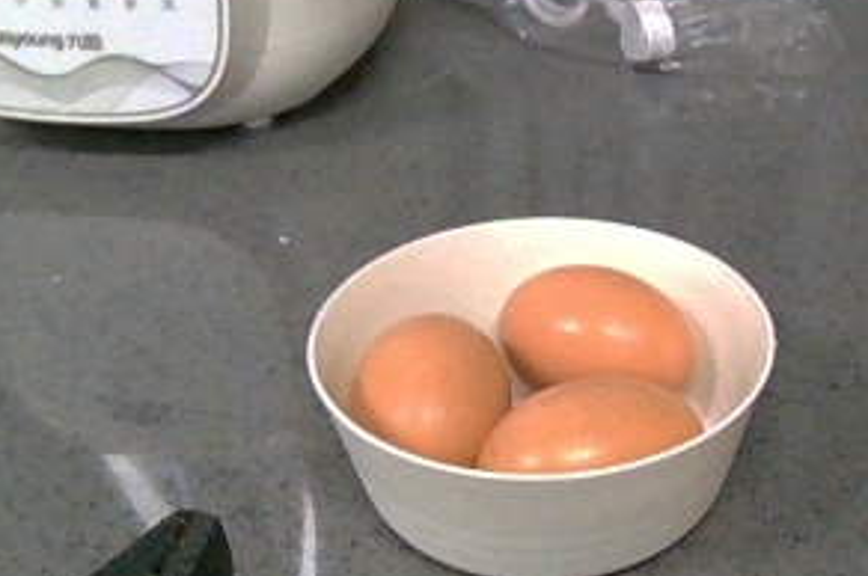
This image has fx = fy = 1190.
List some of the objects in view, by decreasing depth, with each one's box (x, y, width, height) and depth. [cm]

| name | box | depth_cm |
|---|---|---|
| brown egg | [496, 264, 200, 125] | 32.3 |
| brown egg | [348, 312, 163, 154] | 29.2 |
| brown egg | [476, 374, 226, 101] | 27.7 |

